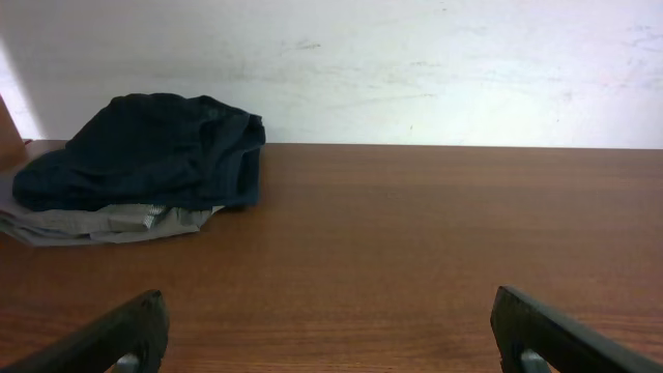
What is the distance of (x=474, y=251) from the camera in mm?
375

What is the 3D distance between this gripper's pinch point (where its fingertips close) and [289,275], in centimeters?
25.4

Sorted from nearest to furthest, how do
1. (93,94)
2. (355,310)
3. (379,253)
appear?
1. (355,310)
2. (379,253)
3. (93,94)

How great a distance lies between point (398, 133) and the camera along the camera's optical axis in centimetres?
62.1

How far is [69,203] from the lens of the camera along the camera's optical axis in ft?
1.188

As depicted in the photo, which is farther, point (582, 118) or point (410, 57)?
point (582, 118)

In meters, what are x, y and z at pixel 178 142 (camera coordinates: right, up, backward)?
(-0.205, 0.060, -0.445)

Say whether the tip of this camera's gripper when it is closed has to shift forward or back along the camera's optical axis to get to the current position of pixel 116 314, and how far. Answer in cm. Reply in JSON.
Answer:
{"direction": "back", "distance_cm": 1.9}

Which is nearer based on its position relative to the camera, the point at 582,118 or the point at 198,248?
the point at 198,248

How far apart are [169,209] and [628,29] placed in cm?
72.4

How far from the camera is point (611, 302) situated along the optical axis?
315mm

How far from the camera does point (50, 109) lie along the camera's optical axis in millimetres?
610

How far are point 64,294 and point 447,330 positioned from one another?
1.145ft

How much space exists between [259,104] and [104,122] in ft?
0.782

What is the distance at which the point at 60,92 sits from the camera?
59.4cm

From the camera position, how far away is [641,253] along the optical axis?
37.6cm

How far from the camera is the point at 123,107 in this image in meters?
0.516

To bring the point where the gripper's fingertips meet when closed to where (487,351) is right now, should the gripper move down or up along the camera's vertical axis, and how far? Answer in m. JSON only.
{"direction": "down", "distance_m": 0.099}

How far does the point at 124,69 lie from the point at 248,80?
21.2cm

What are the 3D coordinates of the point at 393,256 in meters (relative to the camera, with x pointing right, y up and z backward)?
(0.065, -0.075, -0.365)

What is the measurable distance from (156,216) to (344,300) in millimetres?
223

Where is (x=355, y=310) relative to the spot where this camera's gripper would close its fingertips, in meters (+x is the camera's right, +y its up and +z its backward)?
(0.022, -0.077, -0.207)

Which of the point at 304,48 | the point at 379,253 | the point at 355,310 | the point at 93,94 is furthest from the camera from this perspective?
the point at 93,94

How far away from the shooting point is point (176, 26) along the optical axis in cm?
53.5

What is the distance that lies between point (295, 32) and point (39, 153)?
1.652 ft

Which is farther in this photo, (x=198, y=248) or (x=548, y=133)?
(x=548, y=133)

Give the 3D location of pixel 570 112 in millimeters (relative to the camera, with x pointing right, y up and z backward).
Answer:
(425, 135, -597)
